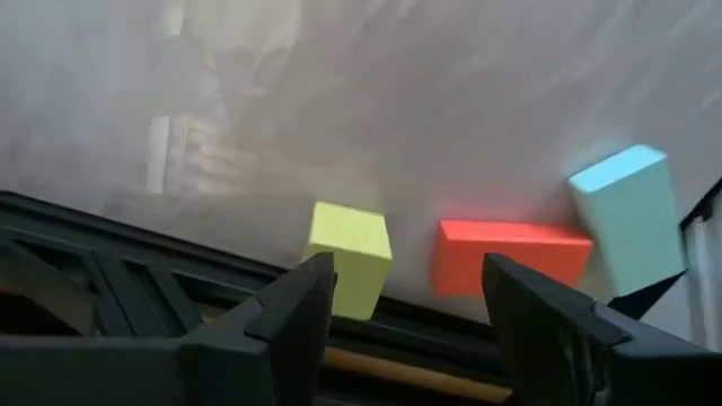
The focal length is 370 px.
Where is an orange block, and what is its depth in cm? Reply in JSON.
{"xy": [547, 247], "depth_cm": 14.7}
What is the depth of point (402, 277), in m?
0.17
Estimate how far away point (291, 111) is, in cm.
13.5
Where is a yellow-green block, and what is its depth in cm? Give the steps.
Location: (350, 235)
Edges: (336, 315), (358, 210)
Size in pixels = sqrt((358 - 336)**2 + (315 - 210)**2) = 107 px
Actual size ~ 4.2 cm
Distance = focal length * actual size / size in pixels = 370 * 4.2 / 107 = 14.5 cm
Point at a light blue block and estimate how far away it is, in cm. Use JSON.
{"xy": [623, 186], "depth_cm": 13.9}
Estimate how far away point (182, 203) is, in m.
0.15
